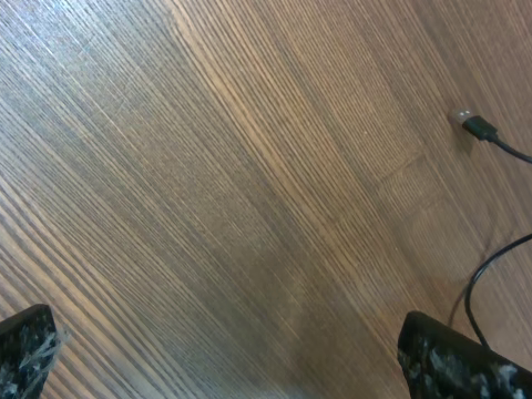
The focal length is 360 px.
the plug @ [476, 124] along-axis offset from fingertips (metres): 0.182
lateral and vertical gripper move to the plug @ [476, 124] (metres; count right and down as positive): (0.174, -0.009)
